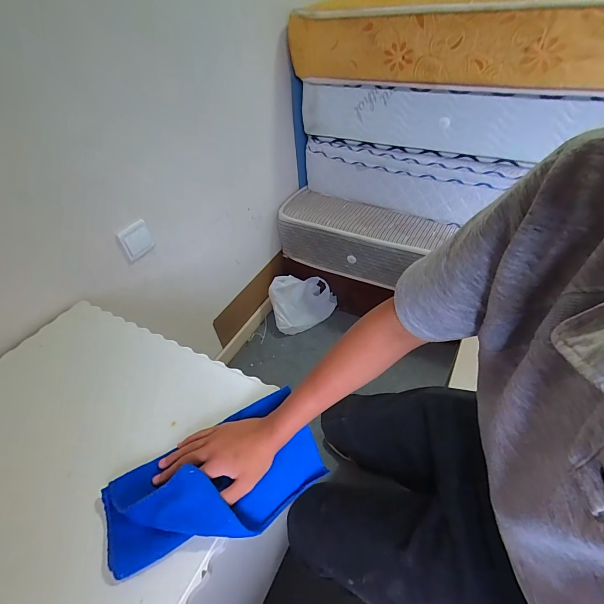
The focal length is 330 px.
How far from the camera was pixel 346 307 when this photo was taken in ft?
4.852

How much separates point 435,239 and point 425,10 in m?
0.659

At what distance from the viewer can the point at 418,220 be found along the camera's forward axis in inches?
49.94

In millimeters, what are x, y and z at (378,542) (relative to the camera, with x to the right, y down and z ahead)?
(104, 326, 449)

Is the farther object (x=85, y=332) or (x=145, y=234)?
(x=145, y=234)

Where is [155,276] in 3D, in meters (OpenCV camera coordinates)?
(-0.500, -0.087, 1.126)

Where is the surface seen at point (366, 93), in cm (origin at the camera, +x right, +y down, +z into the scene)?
(21.8, -71.0, 112.5)

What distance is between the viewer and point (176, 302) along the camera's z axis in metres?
1.205

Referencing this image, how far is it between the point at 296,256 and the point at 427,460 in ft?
3.443

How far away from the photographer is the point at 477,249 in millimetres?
275

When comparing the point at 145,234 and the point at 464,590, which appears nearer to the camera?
the point at 464,590

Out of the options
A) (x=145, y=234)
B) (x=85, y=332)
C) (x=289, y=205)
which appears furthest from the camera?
(x=289, y=205)

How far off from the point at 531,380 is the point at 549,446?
0.169ft

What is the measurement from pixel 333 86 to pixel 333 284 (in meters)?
0.730

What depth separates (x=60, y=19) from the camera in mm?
605

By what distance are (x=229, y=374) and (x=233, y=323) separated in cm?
77.7

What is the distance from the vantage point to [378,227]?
125.0cm

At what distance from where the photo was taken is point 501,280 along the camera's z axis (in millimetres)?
258

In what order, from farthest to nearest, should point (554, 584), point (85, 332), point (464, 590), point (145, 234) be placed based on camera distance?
1. point (145, 234)
2. point (85, 332)
3. point (464, 590)
4. point (554, 584)

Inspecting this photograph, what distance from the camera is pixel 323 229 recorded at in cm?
129.5

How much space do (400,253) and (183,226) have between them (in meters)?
0.754

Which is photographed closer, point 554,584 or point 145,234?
point 554,584

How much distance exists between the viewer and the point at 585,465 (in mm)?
197
